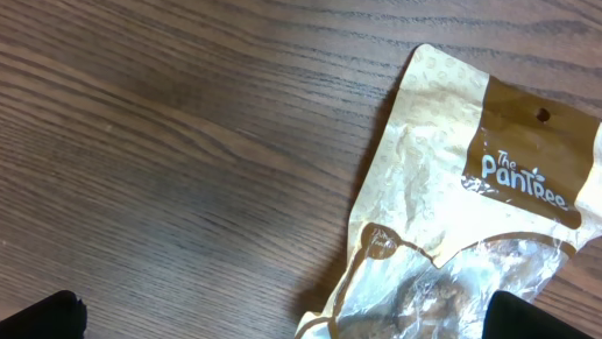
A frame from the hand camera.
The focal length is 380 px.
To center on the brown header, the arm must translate right.
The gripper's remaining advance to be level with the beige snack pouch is 103 millimeters.
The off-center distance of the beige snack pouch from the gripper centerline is 117 millimeters right.
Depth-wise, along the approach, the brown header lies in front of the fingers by 113 millimeters.
